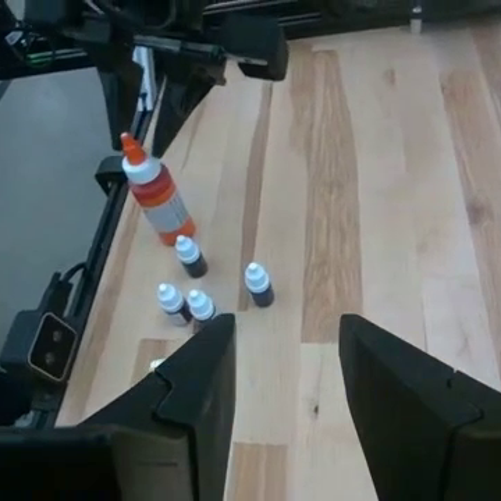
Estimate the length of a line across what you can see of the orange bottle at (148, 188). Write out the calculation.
True size ≈ 3.4 cm
Edges: (133, 196), (170, 178)
Size in the image = √((170 - 133)² + (196 - 178)²) = 41 px
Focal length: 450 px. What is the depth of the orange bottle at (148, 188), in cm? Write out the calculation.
Distance = focal length · true size / size in the image = 450 · 3.4 / 41 = 37.3 cm
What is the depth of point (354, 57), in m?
0.520
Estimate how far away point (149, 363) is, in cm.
35.7
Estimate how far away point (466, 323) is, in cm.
32.3
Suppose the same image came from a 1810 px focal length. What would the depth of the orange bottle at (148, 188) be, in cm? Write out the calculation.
Distance = focal length · true size / size in the image = 1810 · 3.4 / 41 = 150.1 cm
